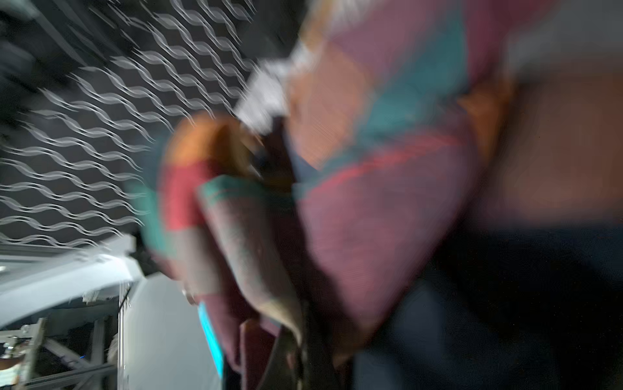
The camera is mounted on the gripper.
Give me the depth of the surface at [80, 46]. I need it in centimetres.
approx. 43.3 centimetres

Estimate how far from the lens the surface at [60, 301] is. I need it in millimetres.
approx. 328 millimetres

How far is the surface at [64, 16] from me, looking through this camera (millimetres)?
approx. 404 millimetres

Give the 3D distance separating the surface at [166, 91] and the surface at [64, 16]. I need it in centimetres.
approx. 18.9 centimetres

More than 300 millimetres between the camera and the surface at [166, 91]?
yes

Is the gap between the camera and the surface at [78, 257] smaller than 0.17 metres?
no

